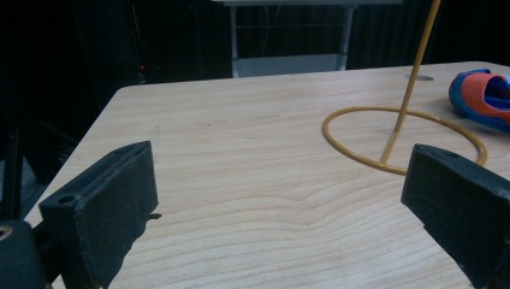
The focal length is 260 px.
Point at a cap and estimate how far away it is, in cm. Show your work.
Location: (484, 96)
Endpoints: (475, 121), (492, 73)
Size in the image = sqrt((492 - 475)**2 + (121 - 73)**2) = 51 px
Real size ~ 5.6 cm
Depth = focal length * real size / size in the image = 260 * 5.6 / 51 = 28.5 cm
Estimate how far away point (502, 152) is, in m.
0.261
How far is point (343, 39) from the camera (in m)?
1.752
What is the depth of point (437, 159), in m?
0.079
